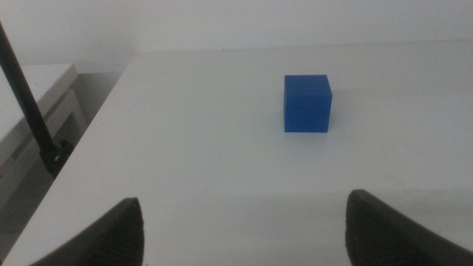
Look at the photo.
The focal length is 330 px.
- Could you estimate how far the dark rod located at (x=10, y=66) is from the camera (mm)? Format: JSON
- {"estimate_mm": 379}
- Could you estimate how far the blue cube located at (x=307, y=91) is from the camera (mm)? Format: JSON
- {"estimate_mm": 354}
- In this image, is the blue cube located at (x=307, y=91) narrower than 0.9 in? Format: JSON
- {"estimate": false}
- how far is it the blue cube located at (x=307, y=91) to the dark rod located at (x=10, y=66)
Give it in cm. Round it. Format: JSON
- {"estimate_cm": 33}
